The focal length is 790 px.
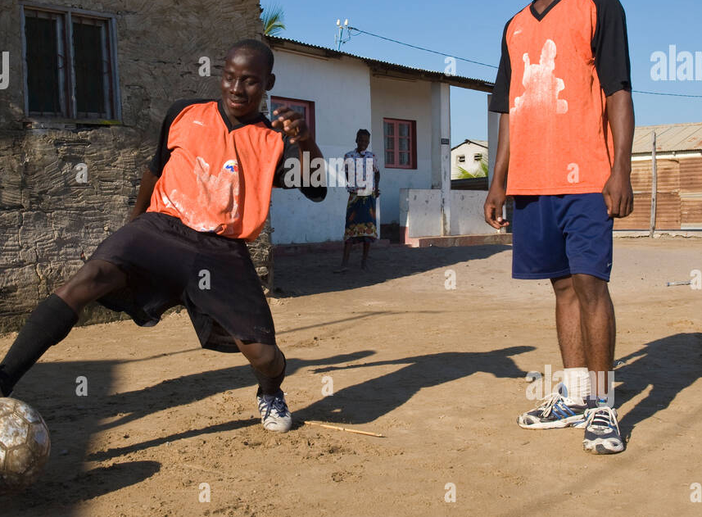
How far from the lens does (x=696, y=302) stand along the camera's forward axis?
7876mm

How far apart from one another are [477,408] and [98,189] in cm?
445

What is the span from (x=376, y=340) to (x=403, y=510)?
3.55 metres

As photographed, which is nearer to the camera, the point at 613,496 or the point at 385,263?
the point at 613,496

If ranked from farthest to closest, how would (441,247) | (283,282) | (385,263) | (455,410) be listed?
(441,247)
(385,263)
(283,282)
(455,410)

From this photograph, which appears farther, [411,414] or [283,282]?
[283,282]

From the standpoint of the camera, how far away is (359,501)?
113 inches

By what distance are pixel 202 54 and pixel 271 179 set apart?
15.6 ft

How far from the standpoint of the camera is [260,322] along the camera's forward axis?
3.55 meters

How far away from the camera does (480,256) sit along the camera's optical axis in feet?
42.0

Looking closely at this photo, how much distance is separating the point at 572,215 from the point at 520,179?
30 centimetres

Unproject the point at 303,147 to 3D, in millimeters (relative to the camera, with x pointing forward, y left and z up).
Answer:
(3684, 223, 522)

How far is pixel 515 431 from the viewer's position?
12.3 ft

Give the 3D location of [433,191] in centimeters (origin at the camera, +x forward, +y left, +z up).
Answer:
(1624, -169, 138)

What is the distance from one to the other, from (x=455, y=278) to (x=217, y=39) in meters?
4.53

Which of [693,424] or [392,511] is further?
[693,424]

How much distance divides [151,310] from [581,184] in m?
1.97

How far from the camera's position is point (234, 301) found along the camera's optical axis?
3.49 m

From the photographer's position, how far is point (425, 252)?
1342 cm

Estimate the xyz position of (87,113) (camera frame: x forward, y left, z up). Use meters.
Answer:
(7.28, 2.47, 1.35)

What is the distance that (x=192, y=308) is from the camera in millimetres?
3588

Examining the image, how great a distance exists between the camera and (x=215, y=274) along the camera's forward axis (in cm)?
349

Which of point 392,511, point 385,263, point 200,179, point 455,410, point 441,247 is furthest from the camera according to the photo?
point 441,247
